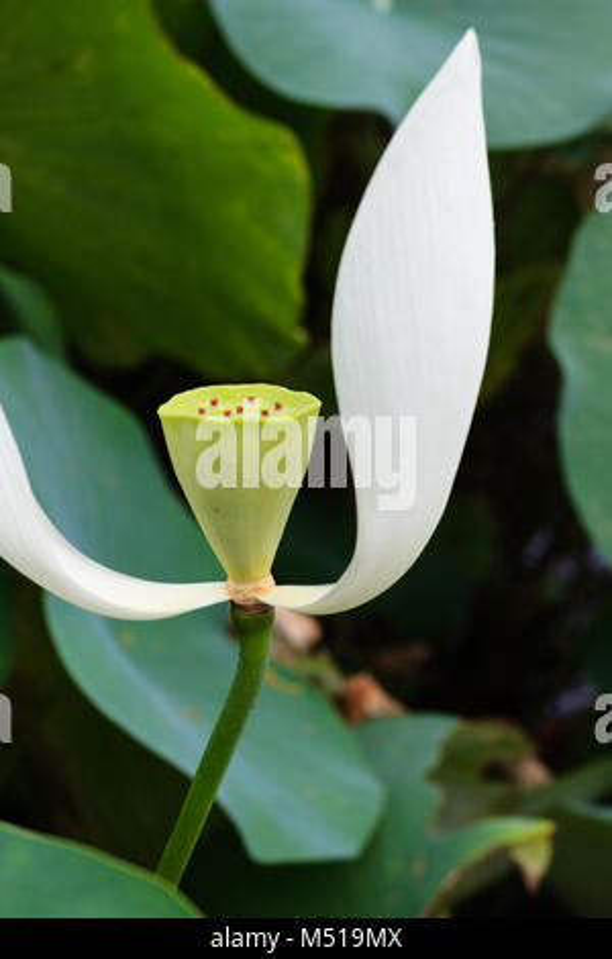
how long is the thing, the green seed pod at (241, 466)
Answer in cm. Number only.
4.2

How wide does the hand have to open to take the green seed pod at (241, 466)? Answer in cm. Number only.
2.9

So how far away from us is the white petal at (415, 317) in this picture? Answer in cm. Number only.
38.2

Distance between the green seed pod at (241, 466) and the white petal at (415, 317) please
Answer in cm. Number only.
5.7

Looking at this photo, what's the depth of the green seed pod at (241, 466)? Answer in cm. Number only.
41.6

